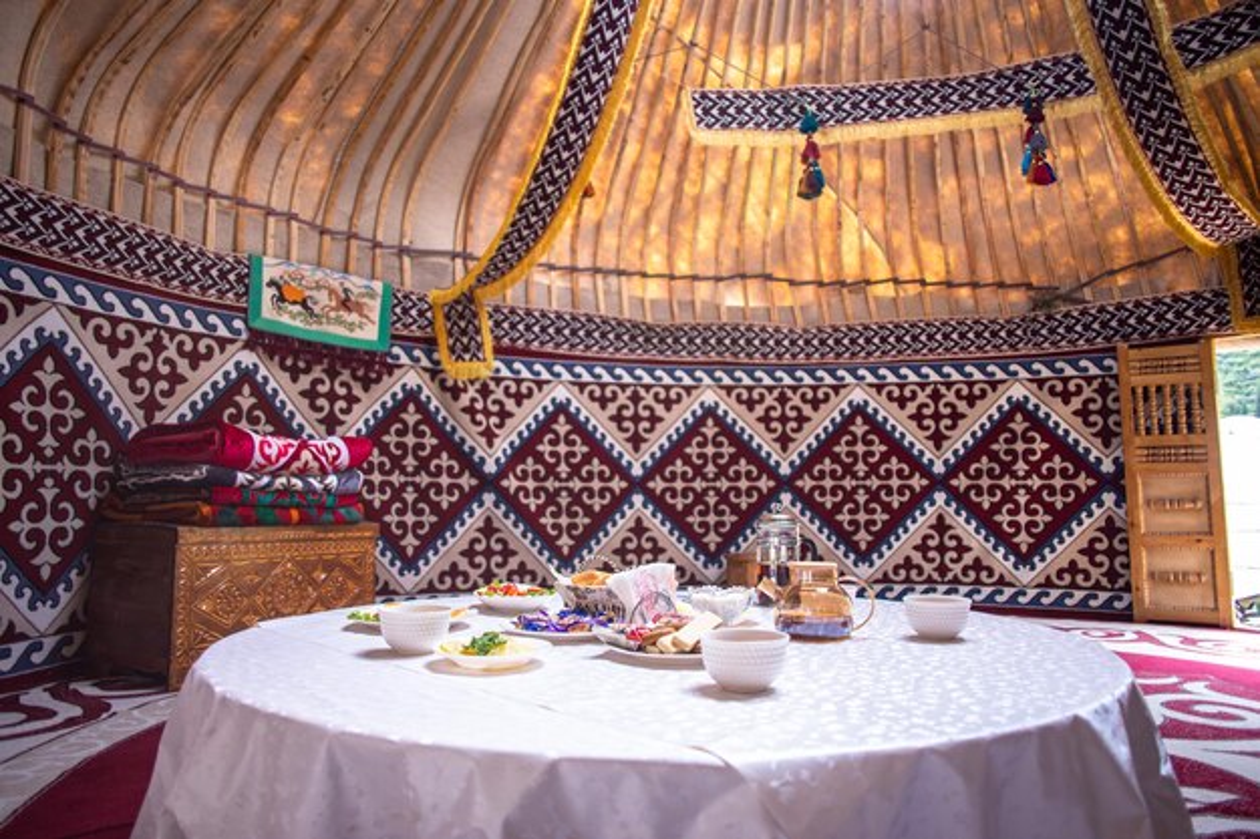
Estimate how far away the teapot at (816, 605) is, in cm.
143.9
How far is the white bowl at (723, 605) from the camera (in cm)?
156.8
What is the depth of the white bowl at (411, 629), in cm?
126.0
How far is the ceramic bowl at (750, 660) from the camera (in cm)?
99.6
